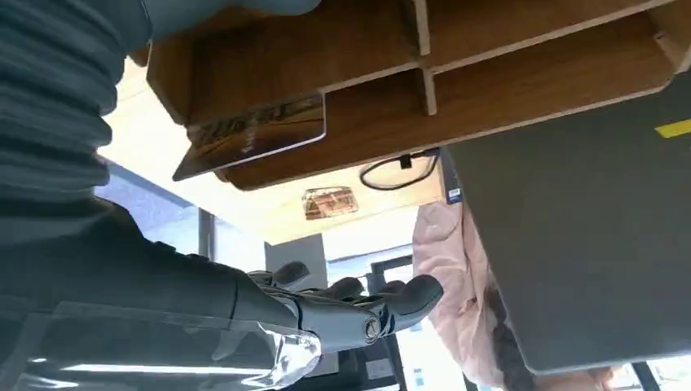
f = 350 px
Given point 511,363 and point 205,84, the farther one from the lens is point 511,363.
The photo places point 540,251 at a depth of 0.229m.
From the viewpoint of this photo, point 609,50 is 0.153m away.
distance from point 205,84 to point 609,50 is roughly 0.181m
From where the picture was taken, point 344,65 is about 0.145m away.
The distance between the lens and point 485,287 is 0.740m.
